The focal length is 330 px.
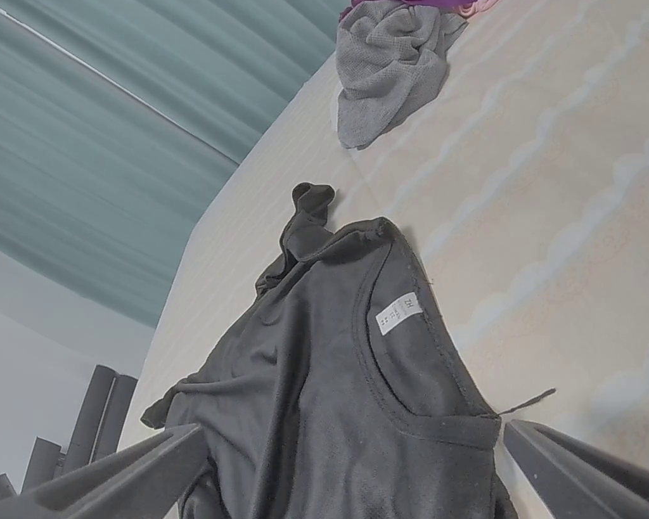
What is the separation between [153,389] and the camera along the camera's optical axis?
71.4cm

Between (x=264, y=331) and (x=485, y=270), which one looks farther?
(x=264, y=331)

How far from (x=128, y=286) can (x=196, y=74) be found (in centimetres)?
155.9

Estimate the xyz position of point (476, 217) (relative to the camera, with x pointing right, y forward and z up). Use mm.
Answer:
(103, 209, 29)

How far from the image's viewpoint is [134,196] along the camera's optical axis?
69.71 inches

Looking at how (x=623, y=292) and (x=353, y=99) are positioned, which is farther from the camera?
(x=353, y=99)

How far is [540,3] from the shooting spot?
0.256 metres

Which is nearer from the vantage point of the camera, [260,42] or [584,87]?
[584,87]

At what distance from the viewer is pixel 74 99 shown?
1.373 meters

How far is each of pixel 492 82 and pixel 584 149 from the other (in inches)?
5.57

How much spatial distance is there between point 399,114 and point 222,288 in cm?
44.0

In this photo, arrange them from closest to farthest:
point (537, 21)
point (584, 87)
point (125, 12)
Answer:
point (584, 87) → point (537, 21) → point (125, 12)

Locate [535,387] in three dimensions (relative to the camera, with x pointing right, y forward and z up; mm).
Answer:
(98, 129, -60)

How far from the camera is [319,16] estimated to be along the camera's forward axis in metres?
1.280

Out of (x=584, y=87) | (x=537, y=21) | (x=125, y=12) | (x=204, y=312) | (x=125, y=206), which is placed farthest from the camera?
(x=125, y=206)

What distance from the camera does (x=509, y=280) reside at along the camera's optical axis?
0.553 ft

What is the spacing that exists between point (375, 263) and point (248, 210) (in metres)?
0.552

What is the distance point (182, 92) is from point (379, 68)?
145.5 cm

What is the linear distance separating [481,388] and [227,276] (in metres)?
0.533

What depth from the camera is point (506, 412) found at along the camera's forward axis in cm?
13.4

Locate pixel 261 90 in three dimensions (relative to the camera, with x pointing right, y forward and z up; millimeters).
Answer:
(-311, 1482, 815)

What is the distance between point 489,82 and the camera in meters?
0.266

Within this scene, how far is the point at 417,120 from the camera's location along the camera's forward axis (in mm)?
335
